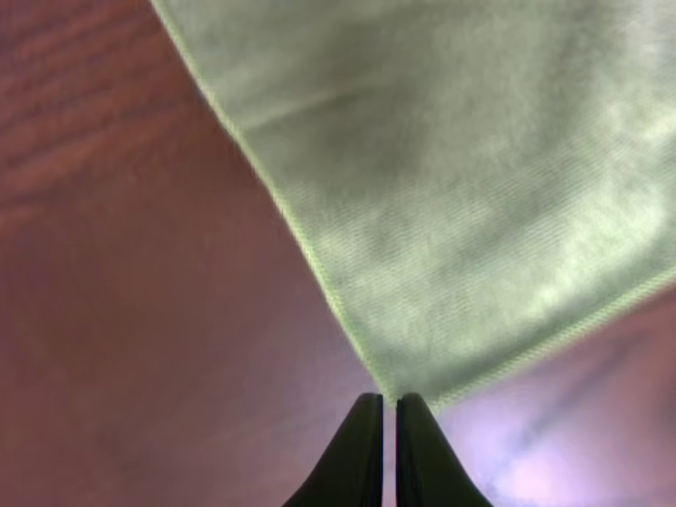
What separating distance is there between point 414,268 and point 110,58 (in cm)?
16.3

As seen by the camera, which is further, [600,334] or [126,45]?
[126,45]

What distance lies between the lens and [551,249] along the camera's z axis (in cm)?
18.2

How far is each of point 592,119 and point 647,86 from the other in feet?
0.075

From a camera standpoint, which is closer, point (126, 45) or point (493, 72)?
point (493, 72)

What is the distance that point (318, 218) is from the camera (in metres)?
0.203

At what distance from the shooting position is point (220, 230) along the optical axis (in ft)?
0.692

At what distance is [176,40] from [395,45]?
95mm

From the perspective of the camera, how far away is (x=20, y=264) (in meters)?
0.228

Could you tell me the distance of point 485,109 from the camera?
185 mm

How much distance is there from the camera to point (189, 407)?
22.2 cm

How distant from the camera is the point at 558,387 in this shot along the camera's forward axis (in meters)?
0.194

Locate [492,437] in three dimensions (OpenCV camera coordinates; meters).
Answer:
(0.070, 0.083, 0.201)

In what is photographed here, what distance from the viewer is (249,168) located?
0.676ft

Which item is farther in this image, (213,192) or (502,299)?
(213,192)

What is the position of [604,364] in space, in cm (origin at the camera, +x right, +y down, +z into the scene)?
(11.7, 4.9, 18.9)

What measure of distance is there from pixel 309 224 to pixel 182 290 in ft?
0.218

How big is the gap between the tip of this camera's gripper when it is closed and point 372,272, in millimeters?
109

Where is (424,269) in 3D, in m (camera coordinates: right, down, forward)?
(0.038, 0.007, 0.196)

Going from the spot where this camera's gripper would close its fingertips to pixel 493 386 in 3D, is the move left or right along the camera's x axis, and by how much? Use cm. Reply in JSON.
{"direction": "right", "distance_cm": 6.1}

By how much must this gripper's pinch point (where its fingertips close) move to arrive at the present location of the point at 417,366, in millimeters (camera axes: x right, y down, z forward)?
(27, 17, 107)

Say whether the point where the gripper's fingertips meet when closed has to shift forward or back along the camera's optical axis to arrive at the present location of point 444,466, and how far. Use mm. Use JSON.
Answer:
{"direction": "back", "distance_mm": 33}

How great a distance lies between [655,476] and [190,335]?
0.221 meters

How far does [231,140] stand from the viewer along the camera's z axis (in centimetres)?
20.6

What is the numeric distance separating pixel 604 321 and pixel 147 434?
217mm
